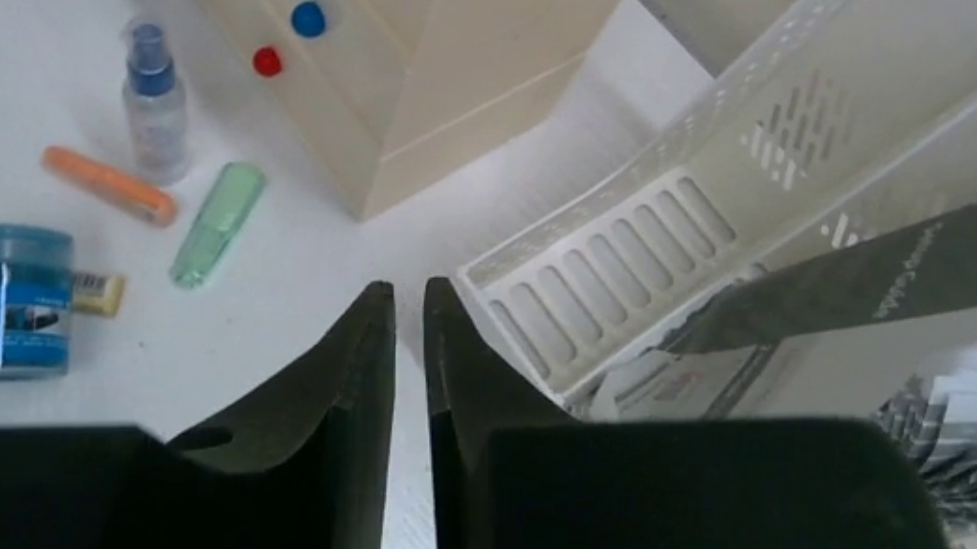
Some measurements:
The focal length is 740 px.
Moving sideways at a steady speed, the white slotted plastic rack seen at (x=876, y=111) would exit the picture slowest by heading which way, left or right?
left

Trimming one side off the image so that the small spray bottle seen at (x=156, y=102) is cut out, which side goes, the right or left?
left

